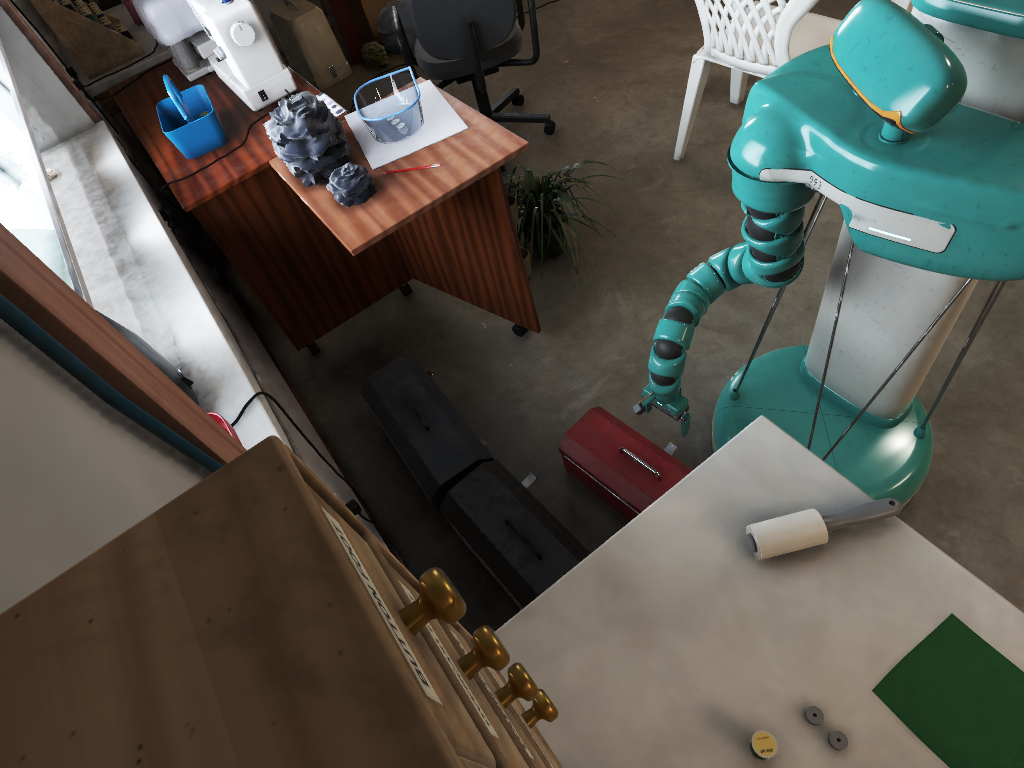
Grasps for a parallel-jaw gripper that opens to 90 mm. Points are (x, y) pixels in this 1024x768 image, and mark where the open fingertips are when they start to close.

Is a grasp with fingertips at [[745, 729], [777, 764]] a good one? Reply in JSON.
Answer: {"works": true}

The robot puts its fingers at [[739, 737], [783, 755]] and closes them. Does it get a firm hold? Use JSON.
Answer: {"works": true}

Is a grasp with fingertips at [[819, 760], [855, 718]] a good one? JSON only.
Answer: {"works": true}

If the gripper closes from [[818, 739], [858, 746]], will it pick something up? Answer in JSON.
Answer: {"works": true}

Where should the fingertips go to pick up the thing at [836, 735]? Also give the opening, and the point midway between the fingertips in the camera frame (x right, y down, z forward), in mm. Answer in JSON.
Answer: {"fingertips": [[813, 734], [863, 747]], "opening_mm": 57, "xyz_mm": [412, 451, 778]}

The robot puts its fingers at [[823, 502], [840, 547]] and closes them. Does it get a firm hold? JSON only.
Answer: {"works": true}

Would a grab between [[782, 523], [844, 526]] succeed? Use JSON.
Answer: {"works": false, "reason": "too_narrow"}

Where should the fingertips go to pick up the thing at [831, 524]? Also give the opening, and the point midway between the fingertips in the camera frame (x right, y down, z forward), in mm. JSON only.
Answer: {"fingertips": [[797, 505], [825, 556]], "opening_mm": 84, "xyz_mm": [446, 218, 918]}

